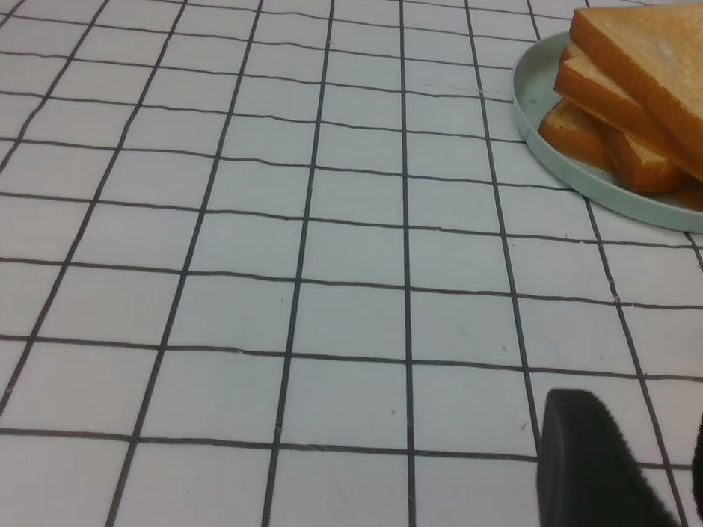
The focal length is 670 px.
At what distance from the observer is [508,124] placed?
1.240ft

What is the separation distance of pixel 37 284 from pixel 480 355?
0.17m

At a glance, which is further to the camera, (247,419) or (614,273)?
(614,273)

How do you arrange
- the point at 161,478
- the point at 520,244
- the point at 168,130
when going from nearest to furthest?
the point at 161,478 < the point at 520,244 < the point at 168,130

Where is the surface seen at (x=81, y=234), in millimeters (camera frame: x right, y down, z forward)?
(-110, -12, 285)

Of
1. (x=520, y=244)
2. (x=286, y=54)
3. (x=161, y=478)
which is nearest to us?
(x=161, y=478)

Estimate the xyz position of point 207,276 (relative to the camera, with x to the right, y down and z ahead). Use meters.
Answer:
(-0.058, 0.005, 0.275)

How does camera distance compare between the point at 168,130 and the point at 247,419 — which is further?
the point at 168,130

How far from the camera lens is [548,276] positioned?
11.60 inches

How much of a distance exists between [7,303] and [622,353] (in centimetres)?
23.6

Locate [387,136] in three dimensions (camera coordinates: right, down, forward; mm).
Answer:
(19, -67, 358)

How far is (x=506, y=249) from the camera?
304 millimetres

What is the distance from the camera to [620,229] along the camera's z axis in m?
0.32

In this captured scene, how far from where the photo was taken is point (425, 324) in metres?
0.27

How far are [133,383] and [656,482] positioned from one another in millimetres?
184

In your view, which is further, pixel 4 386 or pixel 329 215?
pixel 329 215

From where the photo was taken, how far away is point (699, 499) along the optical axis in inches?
4.49

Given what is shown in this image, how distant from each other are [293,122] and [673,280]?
202 millimetres

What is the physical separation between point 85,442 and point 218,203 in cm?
12.2

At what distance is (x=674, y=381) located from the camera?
0.852ft

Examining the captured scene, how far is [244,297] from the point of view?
26.9 cm

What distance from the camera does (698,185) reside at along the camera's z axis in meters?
0.33

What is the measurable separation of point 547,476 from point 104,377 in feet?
0.58
